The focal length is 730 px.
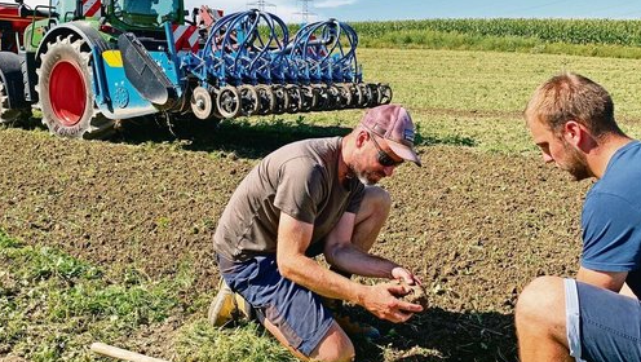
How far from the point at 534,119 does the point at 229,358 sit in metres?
1.73

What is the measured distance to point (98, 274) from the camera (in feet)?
14.6

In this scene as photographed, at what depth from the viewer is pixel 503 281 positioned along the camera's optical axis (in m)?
4.43

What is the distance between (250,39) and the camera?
8057 millimetres

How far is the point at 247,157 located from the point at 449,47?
2816 centimetres

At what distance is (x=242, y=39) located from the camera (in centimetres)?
830

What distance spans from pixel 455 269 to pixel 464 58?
2534 cm

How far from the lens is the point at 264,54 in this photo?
26.8ft

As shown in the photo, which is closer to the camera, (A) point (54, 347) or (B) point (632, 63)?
(A) point (54, 347)

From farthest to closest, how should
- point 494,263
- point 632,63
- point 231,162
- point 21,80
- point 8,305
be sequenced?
point 632,63 > point 21,80 > point 231,162 > point 494,263 > point 8,305

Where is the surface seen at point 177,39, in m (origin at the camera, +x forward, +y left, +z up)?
(8.62, 1.67, 1.66)

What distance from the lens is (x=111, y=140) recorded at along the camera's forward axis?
905 centimetres

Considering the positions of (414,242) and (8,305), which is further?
(414,242)

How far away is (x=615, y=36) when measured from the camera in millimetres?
37394

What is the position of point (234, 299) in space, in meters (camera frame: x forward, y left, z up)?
(3.65, 0.43, -0.59)

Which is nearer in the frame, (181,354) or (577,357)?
(577,357)

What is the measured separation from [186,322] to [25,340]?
2.55ft

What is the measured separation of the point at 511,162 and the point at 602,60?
22837 mm

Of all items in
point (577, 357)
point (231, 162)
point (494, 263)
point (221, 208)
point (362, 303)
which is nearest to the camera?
point (577, 357)

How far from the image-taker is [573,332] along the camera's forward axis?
2.38 metres

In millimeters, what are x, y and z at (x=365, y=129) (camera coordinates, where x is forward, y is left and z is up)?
(3162, -192, 220)

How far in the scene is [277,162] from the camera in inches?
129

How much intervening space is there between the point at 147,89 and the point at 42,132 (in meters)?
2.58
